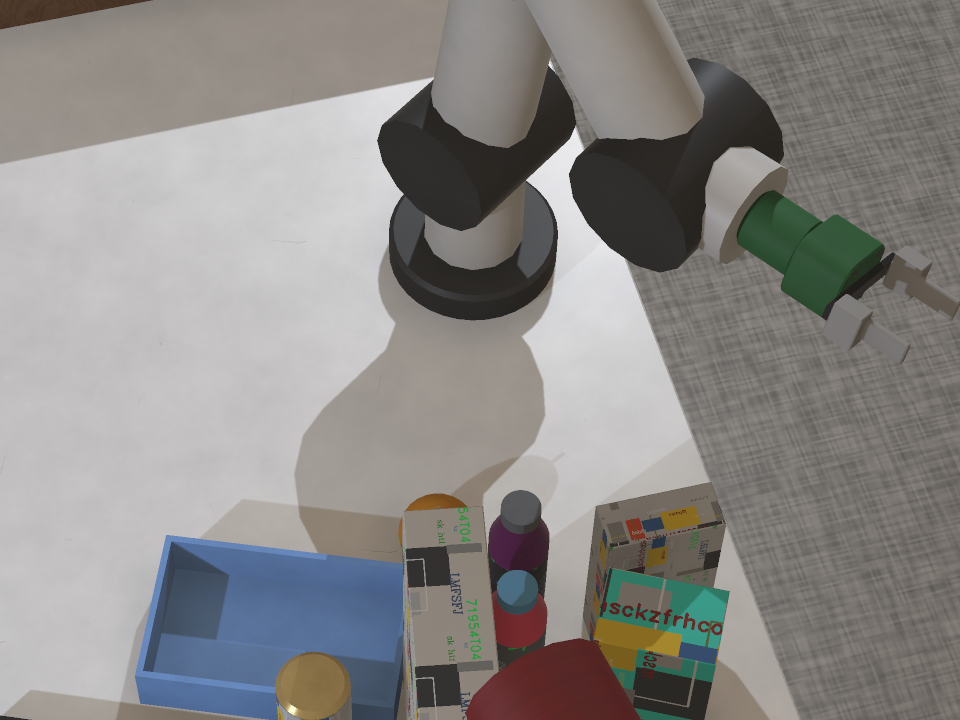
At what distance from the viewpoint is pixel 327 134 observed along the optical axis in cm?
227.4

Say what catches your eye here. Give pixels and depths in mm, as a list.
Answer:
- box [661,642]: 1812 mm
- tray [265,621]: 2006 mm

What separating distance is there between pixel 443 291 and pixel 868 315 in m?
0.455

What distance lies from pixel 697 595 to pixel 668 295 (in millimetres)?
1117

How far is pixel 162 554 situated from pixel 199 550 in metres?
0.030

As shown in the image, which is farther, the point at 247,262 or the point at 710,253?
the point at 247,262

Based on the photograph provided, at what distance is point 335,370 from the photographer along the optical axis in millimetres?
2138

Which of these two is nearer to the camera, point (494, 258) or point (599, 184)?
point (599, 184)

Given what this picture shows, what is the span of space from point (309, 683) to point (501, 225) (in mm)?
460

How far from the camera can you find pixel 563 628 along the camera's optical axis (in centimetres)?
201.2

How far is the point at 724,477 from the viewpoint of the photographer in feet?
9.161

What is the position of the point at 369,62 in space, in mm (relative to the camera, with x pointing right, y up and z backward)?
(-98, 265, -2320)

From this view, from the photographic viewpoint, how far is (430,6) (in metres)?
2.358

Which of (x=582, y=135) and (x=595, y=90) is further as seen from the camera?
(x=582, y=135)

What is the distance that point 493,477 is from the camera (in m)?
2.085

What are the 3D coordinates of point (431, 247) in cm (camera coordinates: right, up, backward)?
(-4.0, 9.3, -216.3)

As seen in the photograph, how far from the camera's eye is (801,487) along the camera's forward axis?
2788 mm

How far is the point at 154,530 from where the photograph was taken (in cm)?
205.1
